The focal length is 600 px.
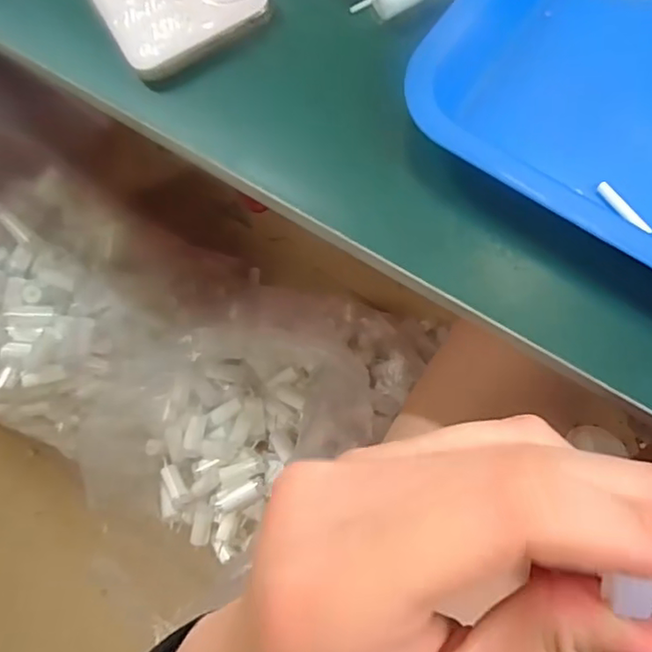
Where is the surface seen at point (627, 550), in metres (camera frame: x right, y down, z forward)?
(0.052, 0.038, 0.094)

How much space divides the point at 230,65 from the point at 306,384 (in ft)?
1.535

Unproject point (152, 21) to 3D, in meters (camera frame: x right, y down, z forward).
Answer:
(-0.079, -0.149, 0.313)

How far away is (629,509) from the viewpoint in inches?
3.86

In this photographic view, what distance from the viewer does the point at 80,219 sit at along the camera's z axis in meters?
0.812

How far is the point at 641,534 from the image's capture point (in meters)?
0.095

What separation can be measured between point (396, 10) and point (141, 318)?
540 mm

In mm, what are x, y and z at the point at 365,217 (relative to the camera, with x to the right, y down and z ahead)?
(23, -54, 298)

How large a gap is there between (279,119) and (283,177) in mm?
31

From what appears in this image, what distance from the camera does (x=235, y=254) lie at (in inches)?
40.95

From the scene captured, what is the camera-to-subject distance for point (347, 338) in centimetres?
80.6

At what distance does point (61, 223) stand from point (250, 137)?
0.561 m

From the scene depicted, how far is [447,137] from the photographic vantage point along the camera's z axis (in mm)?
242

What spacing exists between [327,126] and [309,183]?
0.099 ft

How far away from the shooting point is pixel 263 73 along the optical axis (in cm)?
31.6

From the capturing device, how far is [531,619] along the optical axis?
11.3cm

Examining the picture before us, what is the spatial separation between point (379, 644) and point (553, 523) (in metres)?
0.035

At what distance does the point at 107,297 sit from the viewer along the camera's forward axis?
726 millimetres
